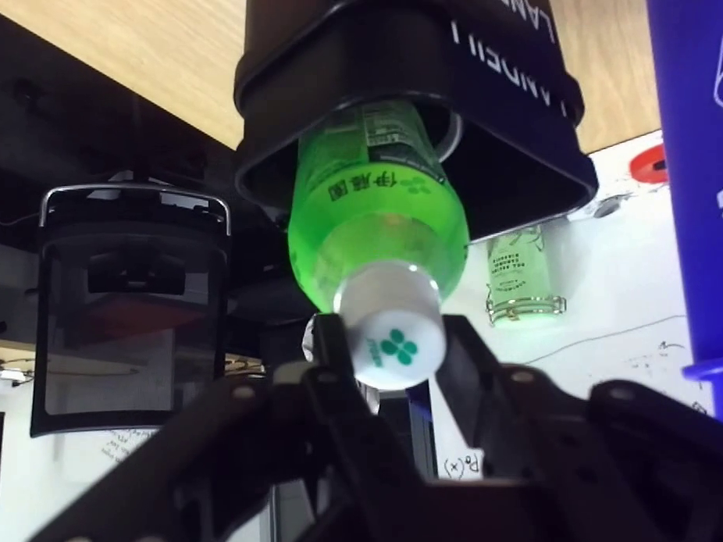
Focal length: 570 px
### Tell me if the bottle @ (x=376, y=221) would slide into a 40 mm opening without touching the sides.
No.

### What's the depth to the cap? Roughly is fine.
155 mm.

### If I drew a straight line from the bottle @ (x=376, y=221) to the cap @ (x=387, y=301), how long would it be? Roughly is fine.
35 mm.

